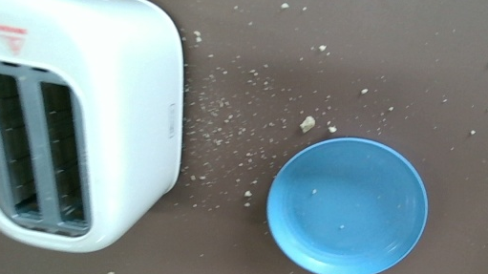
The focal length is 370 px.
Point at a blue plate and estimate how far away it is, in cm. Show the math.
Position in the image: (349, 206)
Edge pixels: (266, 208), (427, 208)
Size in the image = 427 - 266 = 161 px
Real size ≈ 19.6 cm
Depth = focal length * real size / size in the image = 370 * 19.6 / 161 = 45.0 cm
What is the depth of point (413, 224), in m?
0.467
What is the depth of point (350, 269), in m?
0.502
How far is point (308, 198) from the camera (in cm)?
47.4
